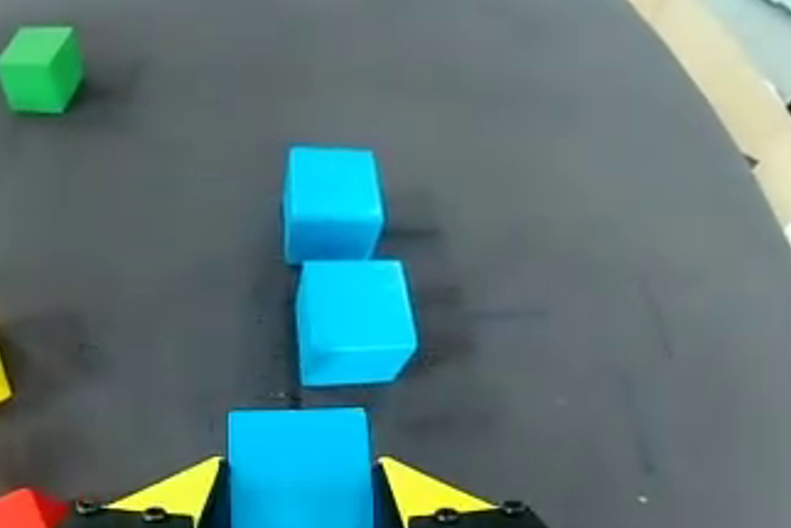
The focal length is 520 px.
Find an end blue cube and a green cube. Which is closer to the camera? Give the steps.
End blue cube: at (350, 308), depth ≈ 14.6 cm
Green cube: at (40, 62), depth ≈ 18.8 cm
Depths: 14.6 < 18.8
Answer: end blue cube
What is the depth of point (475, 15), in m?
0.296
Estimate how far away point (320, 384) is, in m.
0.158
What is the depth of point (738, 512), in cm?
14.2
